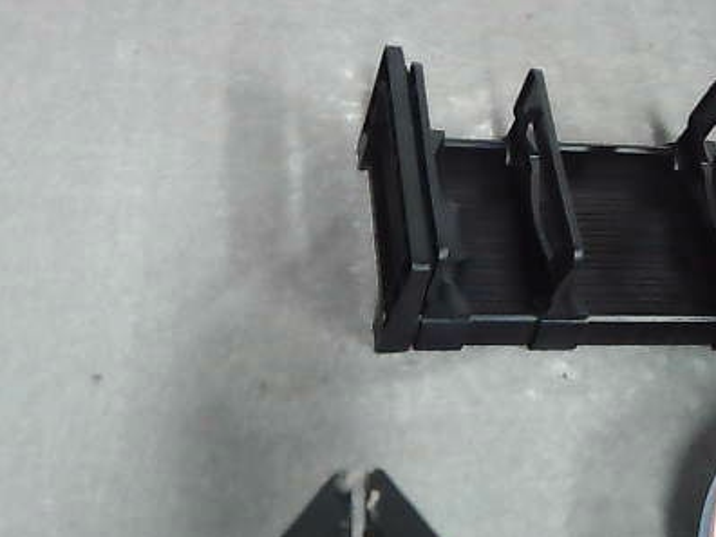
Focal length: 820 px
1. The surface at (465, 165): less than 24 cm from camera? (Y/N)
N.
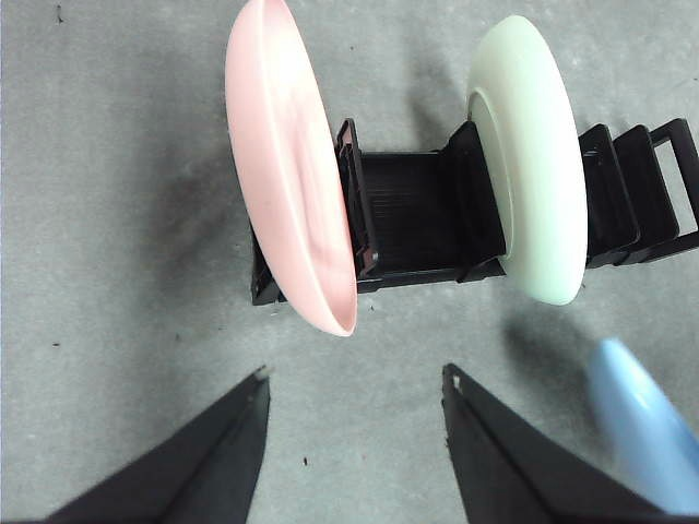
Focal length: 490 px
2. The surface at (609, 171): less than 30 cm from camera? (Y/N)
N.
